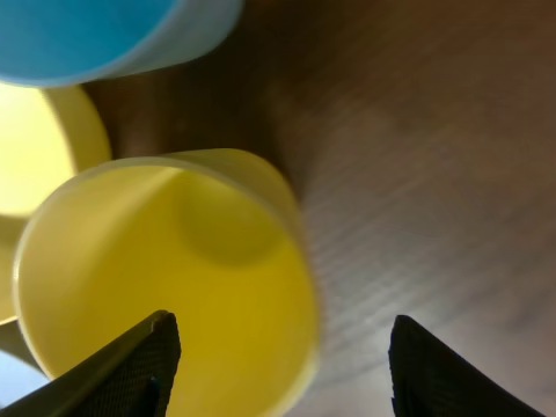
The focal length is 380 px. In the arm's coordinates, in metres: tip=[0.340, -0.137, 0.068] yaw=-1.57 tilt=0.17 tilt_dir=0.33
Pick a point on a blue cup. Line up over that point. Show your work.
Blue cup: pixel (31, 42)
Spot straight below the gripper: (289, 239)
Error right in the image ~ -0.065 m
Error up in the image ~ 0.074 m
Image right, in the arm's axes = (cos(yaw), sin(yaw)) = (cos(-1.57), sin(-1.57)) = (0.001, -1.000)
Image up, in the arm's axes = (-sin(yaw), cos(yaw)) = (1.000, 0.001)
Move = error right * image right + error up * image up = -0.065 * (0.001, -1.000) + 0.074 * (1.000, 0.001) = (0.074, 0.065) m
Goal = tip + move = (0.340, -0.137) + (0.074, 0.065) = (0.414, -0.072) m
Length of the move = sqrt(0.074**2 + 0.065**2) = 0.098 m
Already lined up (within 0.02 m)? 0.098 >= 0.02, so no
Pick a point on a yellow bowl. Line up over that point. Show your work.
Yellow bowl: pixel (165, 233)
Spot straight below the gripper: (289, 239)
Error right in the image ~ -0.053 m
Error up in the image ~ 0.005 m
Image right, in the arm's axes = (cos(yaw), sin(yaw)) = (cos(-1.57), sin(-1.57)) = (0.001, -1.000)
Image up, in the arm's axes = (-sin(yaw), cos(yaw)) = (1.000, 0.001)
Move = error right * image right + error up * image up = -0.053 * (0.001, -1.000) + 0.005 * (1.000, 0.001) = (0.005, 0.053) m
Goal = tip + move = (0.340, -0.137) + (0.005, 0.053) = (0.345, -0.084) m
Length of the move = sqrt(0.005**2 + 0.053**2) = 0.053 m
Already lined up (within 0.02 m)? 0.053 >= 0.02, so no
